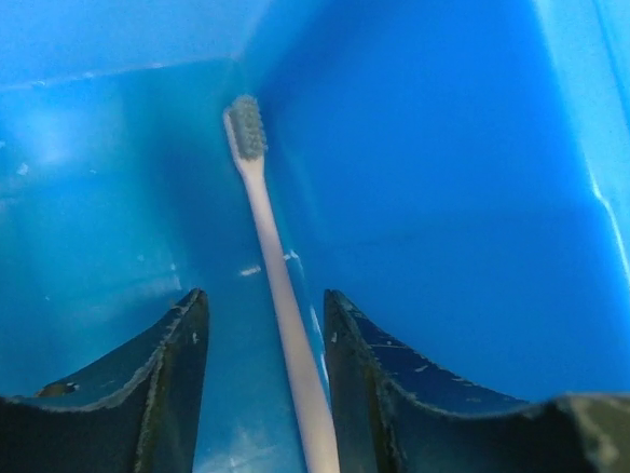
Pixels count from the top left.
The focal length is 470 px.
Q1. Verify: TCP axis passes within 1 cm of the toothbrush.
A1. Nope.

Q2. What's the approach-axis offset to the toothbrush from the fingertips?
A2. Approximately 5.1 cm.

